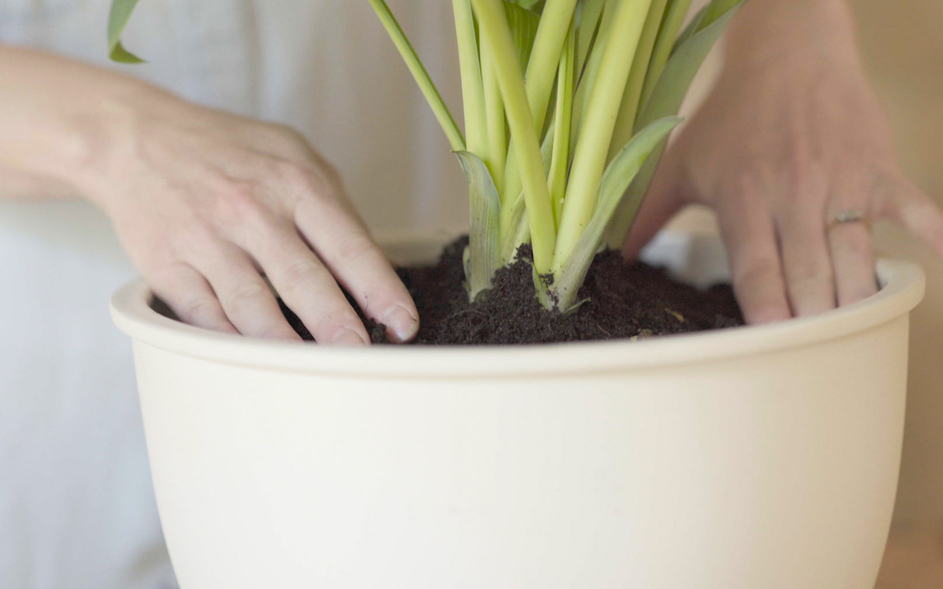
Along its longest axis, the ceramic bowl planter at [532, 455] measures 32.5 centimetres.
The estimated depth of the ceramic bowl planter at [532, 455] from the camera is 41.8 centimetres.
